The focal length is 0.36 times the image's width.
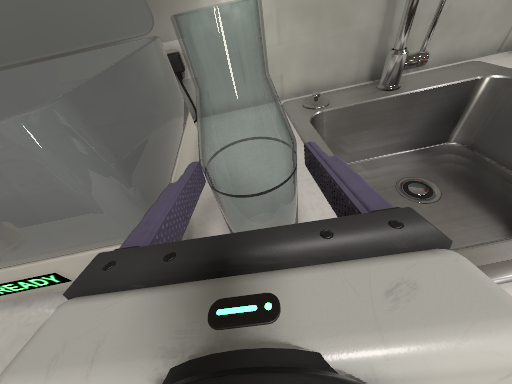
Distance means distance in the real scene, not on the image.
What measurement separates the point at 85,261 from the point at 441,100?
2.508ft

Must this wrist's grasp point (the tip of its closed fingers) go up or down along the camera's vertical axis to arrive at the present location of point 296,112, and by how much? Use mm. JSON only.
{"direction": "up", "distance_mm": 166}

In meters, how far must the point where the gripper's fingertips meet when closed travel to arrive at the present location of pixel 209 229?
0.132

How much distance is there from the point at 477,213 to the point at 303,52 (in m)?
0.524

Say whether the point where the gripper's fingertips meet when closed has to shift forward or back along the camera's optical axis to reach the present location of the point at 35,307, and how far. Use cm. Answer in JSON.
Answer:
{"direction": "forward", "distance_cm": 4.0}

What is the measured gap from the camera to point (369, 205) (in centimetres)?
9.7

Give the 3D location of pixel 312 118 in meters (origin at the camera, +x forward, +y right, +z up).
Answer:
(0.472, 0.133, 0.173)

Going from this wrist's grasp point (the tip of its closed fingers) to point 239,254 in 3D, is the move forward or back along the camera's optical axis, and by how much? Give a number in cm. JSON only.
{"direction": "back", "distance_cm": 13.6}

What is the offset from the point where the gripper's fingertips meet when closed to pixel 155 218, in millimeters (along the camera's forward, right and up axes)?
(-85, -57, -46)

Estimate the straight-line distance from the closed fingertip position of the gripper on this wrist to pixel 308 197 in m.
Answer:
0.130

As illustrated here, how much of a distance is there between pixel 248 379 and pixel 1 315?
394 mm

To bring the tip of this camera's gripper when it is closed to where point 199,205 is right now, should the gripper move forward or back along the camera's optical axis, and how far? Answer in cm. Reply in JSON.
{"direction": "forward", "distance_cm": 11.8}

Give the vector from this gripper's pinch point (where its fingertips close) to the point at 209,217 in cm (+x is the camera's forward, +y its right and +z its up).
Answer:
(9.7, -6.7, -6.8)

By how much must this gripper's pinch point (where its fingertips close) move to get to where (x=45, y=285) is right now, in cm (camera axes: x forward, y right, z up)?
(2.7, -24.1, -13.8)

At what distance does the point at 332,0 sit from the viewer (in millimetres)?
433

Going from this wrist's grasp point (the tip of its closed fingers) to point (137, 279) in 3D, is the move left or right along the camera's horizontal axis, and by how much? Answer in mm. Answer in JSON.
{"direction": "left", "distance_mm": 37}

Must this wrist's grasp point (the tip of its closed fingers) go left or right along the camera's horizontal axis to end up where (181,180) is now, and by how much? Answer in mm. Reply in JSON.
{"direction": "left", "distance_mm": 58}

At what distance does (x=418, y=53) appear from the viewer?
461 mm

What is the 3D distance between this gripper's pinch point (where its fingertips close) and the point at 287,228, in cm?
13.6

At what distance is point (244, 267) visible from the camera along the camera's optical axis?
65mm
